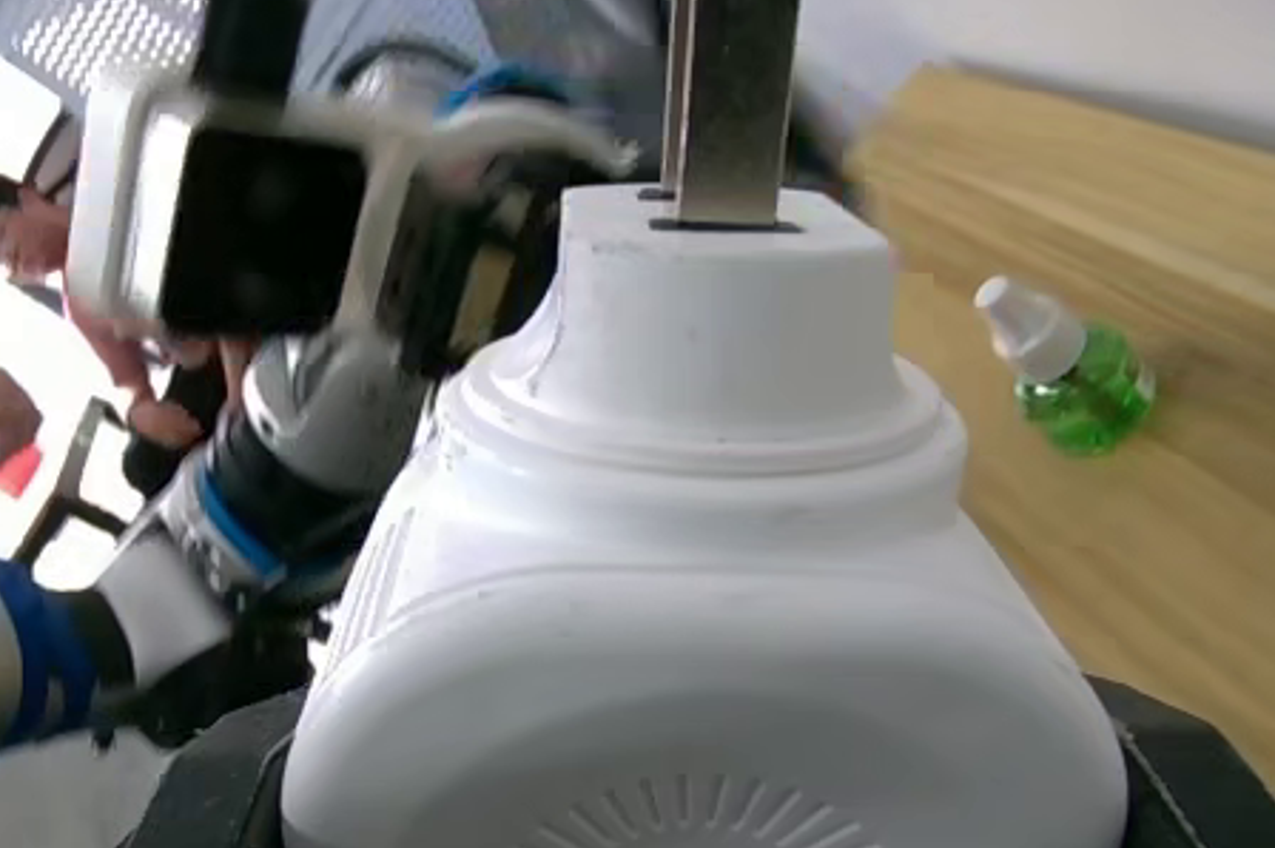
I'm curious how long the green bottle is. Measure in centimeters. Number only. 7.8
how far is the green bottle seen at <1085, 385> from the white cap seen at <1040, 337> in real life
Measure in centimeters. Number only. 2.7
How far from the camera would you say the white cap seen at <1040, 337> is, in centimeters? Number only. 39.6
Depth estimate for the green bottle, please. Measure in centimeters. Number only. 40.5
